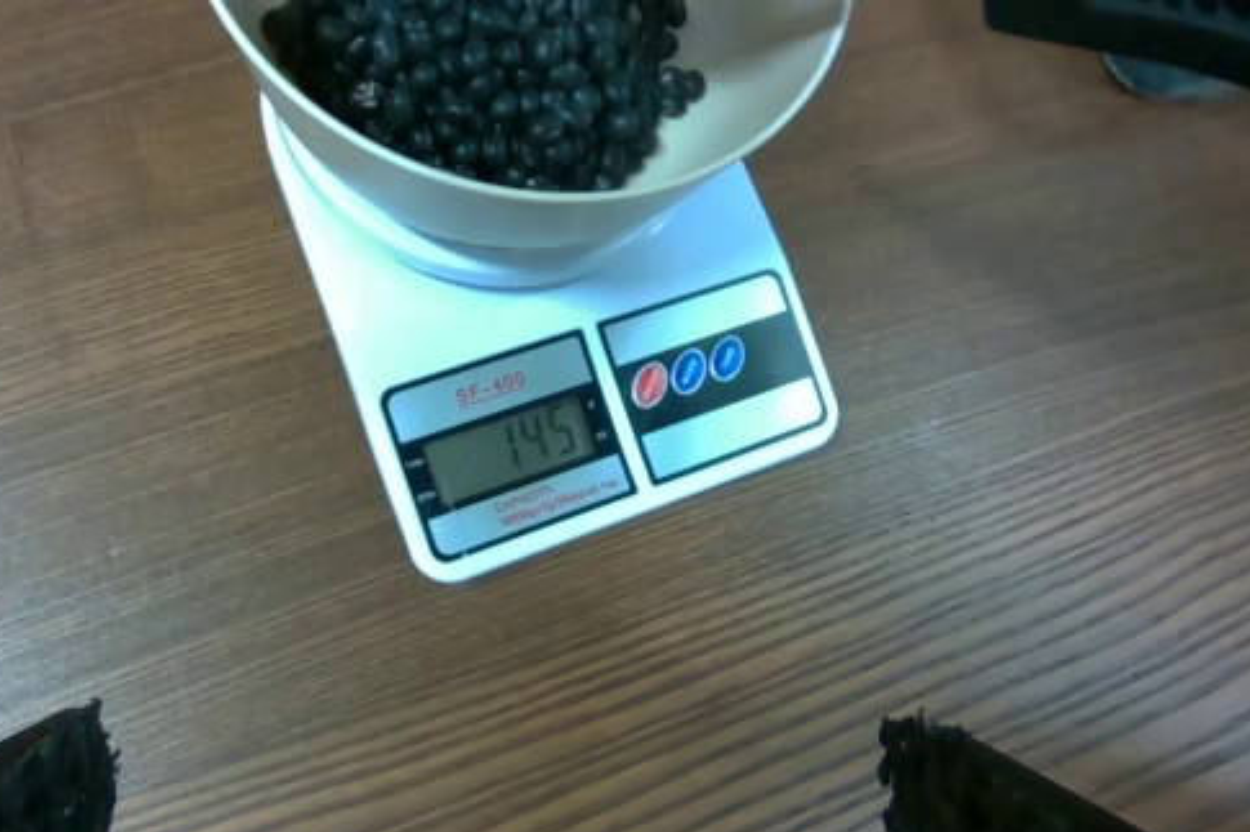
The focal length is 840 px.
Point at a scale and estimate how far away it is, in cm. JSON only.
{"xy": [588, 382], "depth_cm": 26.7}
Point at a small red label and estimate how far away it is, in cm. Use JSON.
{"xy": [653, 374], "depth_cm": 27.1}
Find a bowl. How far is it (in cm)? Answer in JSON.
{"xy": [761, 42], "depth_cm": 24.3}
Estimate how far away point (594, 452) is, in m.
0.266
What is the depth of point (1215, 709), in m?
0.303
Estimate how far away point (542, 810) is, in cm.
26.0
